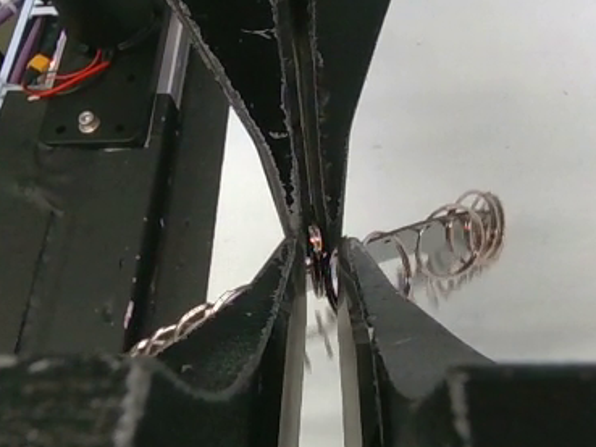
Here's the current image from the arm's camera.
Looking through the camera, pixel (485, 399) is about 3.5 cm away.
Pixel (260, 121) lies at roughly 12.7 cm from the camera.
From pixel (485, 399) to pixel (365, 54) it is 9.4 cm.
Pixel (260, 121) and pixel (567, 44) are 34.1 cm apart.
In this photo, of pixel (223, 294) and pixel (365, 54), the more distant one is pixel (223, 294).
